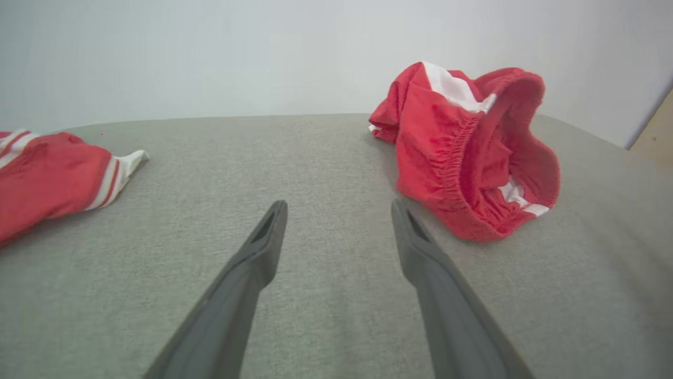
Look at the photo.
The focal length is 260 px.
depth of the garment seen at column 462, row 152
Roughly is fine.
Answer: Measured from the camera, the garment seen at column 462, row 152 is 8 inches away.
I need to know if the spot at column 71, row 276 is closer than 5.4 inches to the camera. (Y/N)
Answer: N.
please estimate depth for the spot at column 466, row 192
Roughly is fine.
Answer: The z-distance from the camera to the spot at column 466, row 192 is 9 inches.
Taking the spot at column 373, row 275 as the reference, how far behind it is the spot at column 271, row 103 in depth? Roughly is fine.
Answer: The additional distance from the camera to the spot at column 271, row 103, beyond the spot at column 373, row 275, is 16 inches.
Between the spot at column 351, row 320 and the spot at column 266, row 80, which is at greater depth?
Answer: Looking at the spot at column 351, row 320 and the spot at column 266, row 80, the one further back is the spot at column 266, row 80.
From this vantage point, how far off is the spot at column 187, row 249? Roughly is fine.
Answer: In camera coordinates, the spot at column 187, row 249 has a depth of 8 inches.
